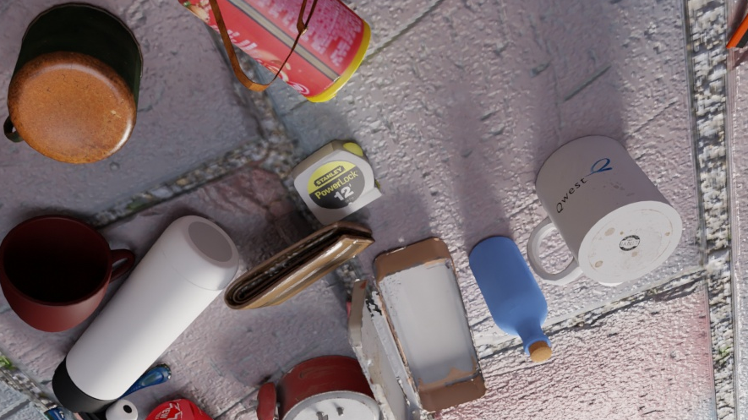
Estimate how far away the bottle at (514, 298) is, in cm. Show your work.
Endpoints: (484, 238), (544, 360)
Physical size ≈ 12.0 cm
Size in pixels = √((544 - 484)² + (360 - 238)²) = 136 px
Focal length ≈ 780 px
Depth = focal length × physical size / size in pixels = 780 × 12.0 / 136 = 68.8 cm
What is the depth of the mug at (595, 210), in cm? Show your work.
Endpoints: (530, 235), (681, 235)
Physical size ≈ 12.8 cm
Size in pixels = 681 - 530 = 151 px
Depth = focal length × physical size / size in pixels = 780 × 12.8 / 151 = 66.1 cm
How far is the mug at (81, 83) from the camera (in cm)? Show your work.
Endpoints: (76, 2), (76, 164)
Physical size ≈ 11.1 cm
Size in pixels = 164 - 2 = 162 px
Depth = focal length × physical size / size in pixels = 780 × 11.1 / 162 = 53.4 cm
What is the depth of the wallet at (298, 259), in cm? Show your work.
Endpoints: (229, 307), (367, 227)
Physical size ≈ 13.7 cm
Size in pixels = √((367 - 229)² + (307 - 227)²) = 160 px
Depth = focal length × physical size / size in pixels = 780 × 13.7 / 160 = 66.8 cm
